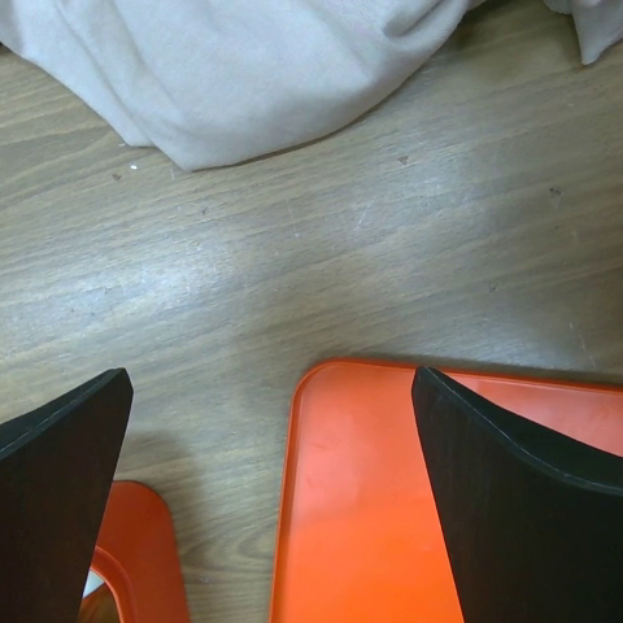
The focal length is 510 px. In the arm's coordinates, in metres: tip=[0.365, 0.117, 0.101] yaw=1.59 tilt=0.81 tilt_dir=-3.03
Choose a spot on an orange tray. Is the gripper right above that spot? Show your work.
Orange tray: pixel (361, 552)
Going straight down, the gripper lands at: (293, 345)
Gap right in the image ≈ 0.031 m
Gap up in the image ≈ -0.101 m
Image right, in the arm's axes = (cos(yaw), sin(yaw)) = (cos(1.59), sin(1.59)) = (-0.019, 1.000)
Image up, in the arm's axes = (-sin(yaw), cos(yaw)) = (-1.000, -0.019)
Move = gap right * image right + gap up * image up = 0.031 * (-0.019, 1.000) + (-0.101) * (-1.000, -0.019) = (0.100, 0.033) m
Target = tip + move = (0.365, 0.117) + (0.100, 0.033) = (0.465, 0.150) m
Length of the move = sqrt(0.100^2 + 0.033^2) = 0.105 m
Lined up (within 0.02 m)? 0.105 >= 0.02, so no
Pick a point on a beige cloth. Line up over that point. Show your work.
Beige cloth: pixel (217, 83)
Going straight down, the gripper lands at: (293, 345)
Gap right in the image ≈ -0.024 m
Gap up in the image ≈ 0.103 m
Image right, in the arm's axes = (cos(yaw), sin(yaw)) = (cos(1.59), sin(1.59)) = (-0.019, 1.000)
Image up, in the arm's axes = (-sin(yaw), cos(yaw)) = (-1.000, -0.019)
Move = gap right * image right + gap up * image up = -0.024 * (-0.019, 1.000) + 0.103 * (-1.000, -0.019) = (-0.103, -0.026) m
Target = tip + move = (0.365, 0.117) + (-0.103, -0.026) = (0.262, 0.091) m
Length of the move = sqrt((-0.103)^2 + (-0.026)^2) = 0.106 m
Lined up to begin with (within 0.02 m)? 0.106 >= 0.02, so no
